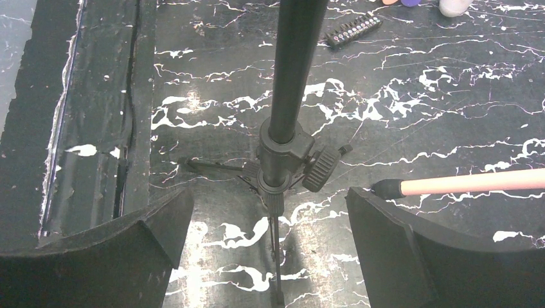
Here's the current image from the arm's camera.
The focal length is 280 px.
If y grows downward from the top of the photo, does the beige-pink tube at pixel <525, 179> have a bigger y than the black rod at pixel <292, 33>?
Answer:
yes
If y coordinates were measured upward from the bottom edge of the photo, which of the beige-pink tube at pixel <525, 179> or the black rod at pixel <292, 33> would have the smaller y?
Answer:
the beige-pink tube
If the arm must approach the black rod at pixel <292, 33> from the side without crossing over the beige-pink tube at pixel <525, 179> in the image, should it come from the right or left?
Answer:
left
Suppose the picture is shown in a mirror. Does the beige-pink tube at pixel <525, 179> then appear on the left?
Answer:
yes
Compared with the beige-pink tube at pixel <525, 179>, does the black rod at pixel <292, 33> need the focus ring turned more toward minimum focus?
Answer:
yes
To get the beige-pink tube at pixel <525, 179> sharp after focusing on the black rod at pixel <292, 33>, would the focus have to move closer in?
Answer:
no
